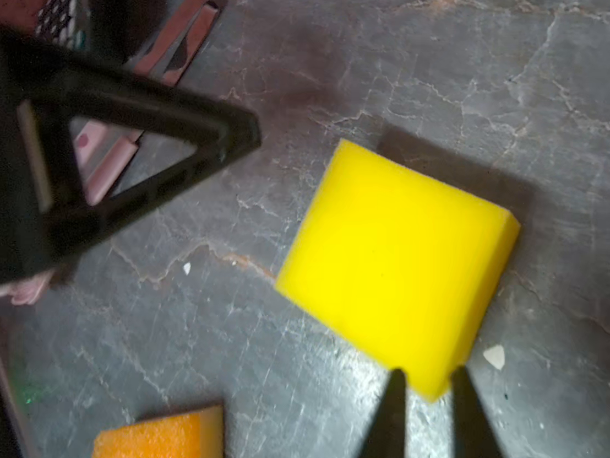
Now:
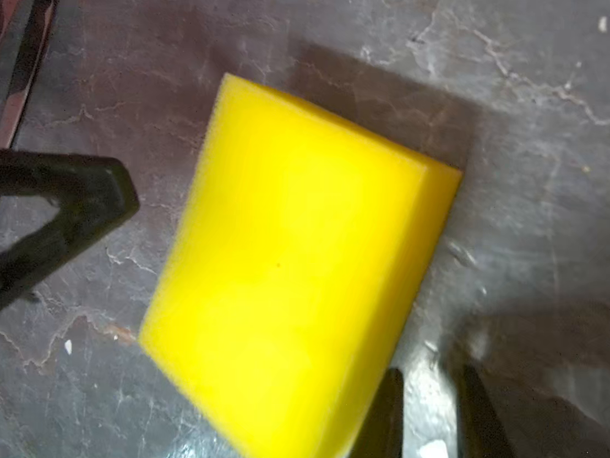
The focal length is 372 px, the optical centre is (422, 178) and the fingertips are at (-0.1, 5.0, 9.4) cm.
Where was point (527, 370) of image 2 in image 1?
[567, 299]
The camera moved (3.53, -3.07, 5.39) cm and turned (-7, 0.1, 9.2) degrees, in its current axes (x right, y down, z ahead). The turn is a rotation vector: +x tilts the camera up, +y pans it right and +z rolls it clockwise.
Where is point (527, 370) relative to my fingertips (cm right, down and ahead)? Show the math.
Match in image 1: (567, 299)
Lens distortion: small
Corrected for the turn = (567, 299) rotated by (7, -0.1, -9.2) degrees = (576, 227)
Disparity in y = 227 - 370 = -143 px
Pixels from centre = 227 - 178 = 49 px
Depth = (focal length * move down - pixels from centre * move ahead) / disparity = (372 * (-3.07) - 49 * 5.39) / (-143) = (-1142.04 - 264.11) / (-143) = -1406.15 / (-143) = 9.8 cm
Right of the camera: about 2.8 cm
Down from the camera: about 4.7 cm
From the fingertips = (right, down, depth) - fingertips = (2.8, 4.7, 9.8) - (-0.1, 5.0, 9.4) = (2.9, -0.3, 0.4) cm
Is that point where the fingertips would close? maybe
